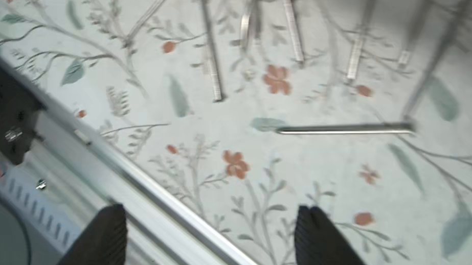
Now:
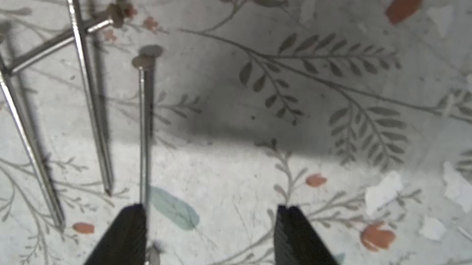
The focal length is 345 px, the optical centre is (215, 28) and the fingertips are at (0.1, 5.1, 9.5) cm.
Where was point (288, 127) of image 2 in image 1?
out of view
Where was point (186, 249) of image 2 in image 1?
[435, 136]
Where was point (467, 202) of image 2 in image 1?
out of view
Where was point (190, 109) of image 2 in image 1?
out of view
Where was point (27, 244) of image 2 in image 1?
[316, 89]
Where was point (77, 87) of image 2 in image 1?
out of view
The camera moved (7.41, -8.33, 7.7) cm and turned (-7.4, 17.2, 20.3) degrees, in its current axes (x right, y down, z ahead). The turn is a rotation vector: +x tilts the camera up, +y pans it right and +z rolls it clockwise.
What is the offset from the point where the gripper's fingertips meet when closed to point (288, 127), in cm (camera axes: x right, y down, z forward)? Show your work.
In image 1: out of view, so can't triangulate
Estimated depth ≈ 11.0 cm
Right of the camera ≈ 2.3 cm
Down from the camera ≈ 3.0 cm
From the fingertips = (right, down, depth) - fingertips = (2.3, 3.0, 11.0) - (0.1, 5.1, 9.5) = (2.2, -2.1, 1.5) cm
Between the fingers? no
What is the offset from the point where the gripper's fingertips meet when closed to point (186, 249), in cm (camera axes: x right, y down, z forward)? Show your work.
In image 1: (435, 136)
Lens distortion: small
Corrected for the turn = (435, 136) rotated by (7.4, -17.2, -20.3) degrees = (321, 25)
Shift in y = 25 - 249 = -224 px
Pixels from centre = 25 - 28 = -3 px
Depth = (focal length * move down - pixels from centre * move ahead) / shift = (345 * (-8.33) - (-3) * 7.7) / (-224) = (-2873.85 - (-23.1)) / (-224) = -2850.75 / (-224) = 12.7 cm
Right of the camera ≈ -1.1 cm
Down from the camera ≈ 7.7 cm
From the fingertips = (right, down, depth) - fingertips = (-1.1, 7.7, 12.7) - (0.1, 5.1, 9.5) = (-1.2, 2.6, 3.2) cm
Between the fingers? no
